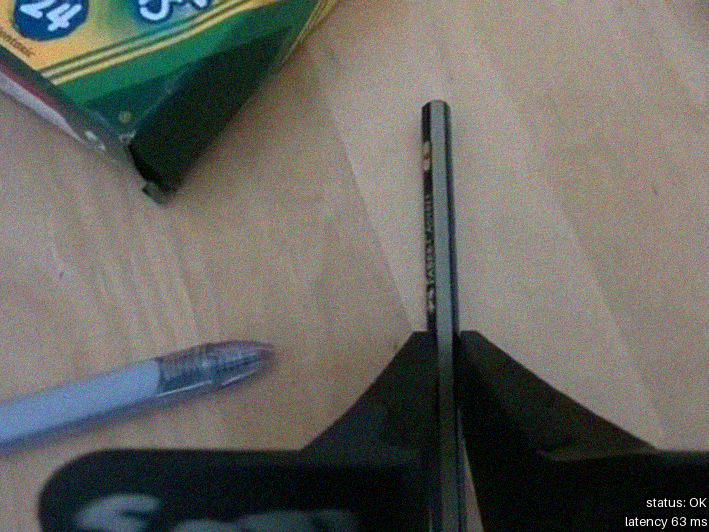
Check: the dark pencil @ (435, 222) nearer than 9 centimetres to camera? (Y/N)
N.
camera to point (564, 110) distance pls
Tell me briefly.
Point (564, 110) sits about 12.3 centimetres away.
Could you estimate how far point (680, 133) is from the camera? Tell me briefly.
It's 11.9 centimetres away.
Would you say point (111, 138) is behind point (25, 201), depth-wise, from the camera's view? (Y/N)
N.
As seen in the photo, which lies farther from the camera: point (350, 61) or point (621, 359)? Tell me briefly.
Farther: point (350, 61)
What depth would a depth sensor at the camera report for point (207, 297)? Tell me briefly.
Roughly 11.7 centimetres.
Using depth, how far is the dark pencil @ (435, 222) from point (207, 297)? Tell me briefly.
It's about 5.7 centimetres.
